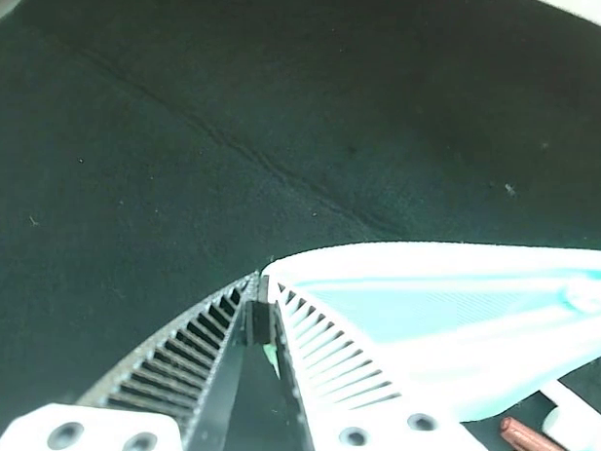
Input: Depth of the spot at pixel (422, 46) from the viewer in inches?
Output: 13.1 inches
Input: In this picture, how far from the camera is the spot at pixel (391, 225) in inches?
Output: 11.9 inches
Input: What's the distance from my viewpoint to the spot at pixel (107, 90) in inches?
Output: 12.3 inches
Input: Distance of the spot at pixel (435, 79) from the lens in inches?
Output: 13.0 inches
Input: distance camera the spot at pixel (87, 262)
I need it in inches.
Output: 11.6 inches
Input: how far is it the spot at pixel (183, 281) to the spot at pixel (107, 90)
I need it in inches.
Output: 5.8 inches
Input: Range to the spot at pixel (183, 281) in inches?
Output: 11.7 inches
